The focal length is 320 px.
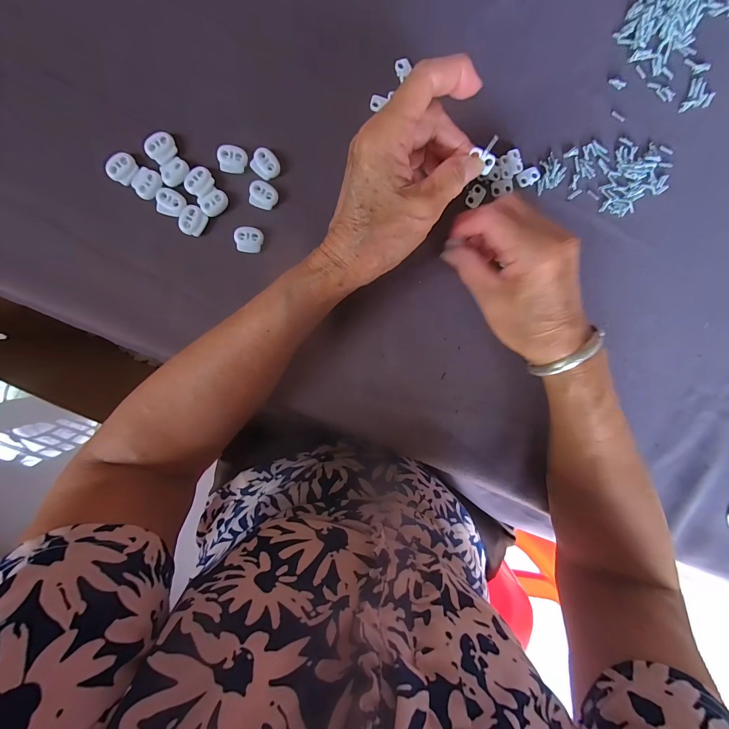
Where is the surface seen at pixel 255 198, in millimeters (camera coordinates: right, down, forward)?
(-87, -132, 258)

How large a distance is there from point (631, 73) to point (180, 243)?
0.397 meters

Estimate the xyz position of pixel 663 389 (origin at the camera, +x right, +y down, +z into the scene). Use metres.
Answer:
(0.286, 0.024, 0.311)

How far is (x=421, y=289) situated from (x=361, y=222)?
98 millimetres

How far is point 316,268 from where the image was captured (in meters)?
0.210

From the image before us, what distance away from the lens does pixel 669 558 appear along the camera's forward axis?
0.256 meters

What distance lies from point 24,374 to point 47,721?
0.740 m

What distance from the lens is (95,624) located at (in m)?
0.151

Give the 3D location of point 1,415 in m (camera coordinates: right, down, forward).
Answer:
(-2.125, 0.299, 1.897)

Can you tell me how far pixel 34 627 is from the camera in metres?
0.141

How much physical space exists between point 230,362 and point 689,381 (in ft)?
1.351

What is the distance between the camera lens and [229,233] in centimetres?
26.0

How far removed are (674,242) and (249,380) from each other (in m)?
0.385

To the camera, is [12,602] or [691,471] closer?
[12,602]

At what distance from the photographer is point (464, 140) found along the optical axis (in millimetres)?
210

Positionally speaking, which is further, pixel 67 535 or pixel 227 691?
pixel 67 535

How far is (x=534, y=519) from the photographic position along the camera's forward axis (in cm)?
38.2

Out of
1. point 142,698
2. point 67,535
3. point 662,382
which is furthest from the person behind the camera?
point 662,382

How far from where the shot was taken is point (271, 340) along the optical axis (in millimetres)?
221

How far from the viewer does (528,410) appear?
0.290 metres

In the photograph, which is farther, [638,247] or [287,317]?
[638,247]

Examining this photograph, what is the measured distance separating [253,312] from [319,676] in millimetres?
203

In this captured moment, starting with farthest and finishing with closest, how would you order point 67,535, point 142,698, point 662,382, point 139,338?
point 662,382 > point 139,338 > point 67,535 > point 142,698
